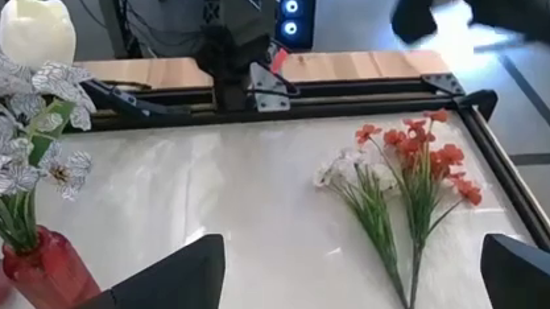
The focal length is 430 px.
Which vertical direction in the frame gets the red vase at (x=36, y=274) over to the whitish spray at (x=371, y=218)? up
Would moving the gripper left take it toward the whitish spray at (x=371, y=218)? no
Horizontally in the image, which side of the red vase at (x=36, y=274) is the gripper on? right
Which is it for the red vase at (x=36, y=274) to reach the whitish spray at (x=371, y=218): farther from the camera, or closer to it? farther
